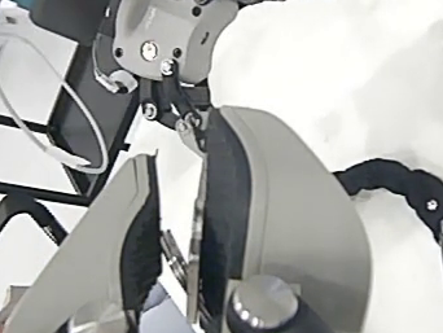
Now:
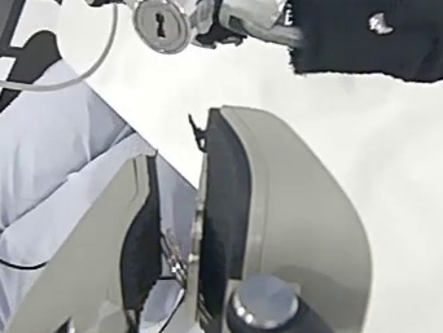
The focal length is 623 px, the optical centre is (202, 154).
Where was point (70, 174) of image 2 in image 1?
hidden
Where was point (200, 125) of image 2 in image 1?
hidden
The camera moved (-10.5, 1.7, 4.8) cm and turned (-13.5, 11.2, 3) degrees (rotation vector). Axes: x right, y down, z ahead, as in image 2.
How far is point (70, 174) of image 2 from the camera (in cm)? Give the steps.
Match in image 1: hidden, so can't triangulate
Depth ≈ 84.8 cm
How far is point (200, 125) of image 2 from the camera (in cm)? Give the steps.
Match in image 1: hidden, so can't triangulate
Depth ≈ 58.2 cm
